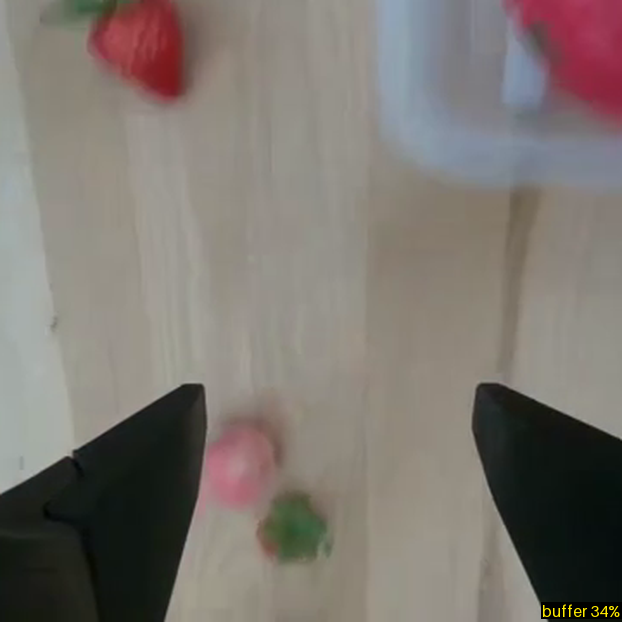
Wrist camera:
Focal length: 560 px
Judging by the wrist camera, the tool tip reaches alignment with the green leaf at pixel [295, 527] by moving down.
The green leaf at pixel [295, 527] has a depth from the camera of 230 millimetres.
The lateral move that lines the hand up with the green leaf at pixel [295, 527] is 9 millimetres to the left.
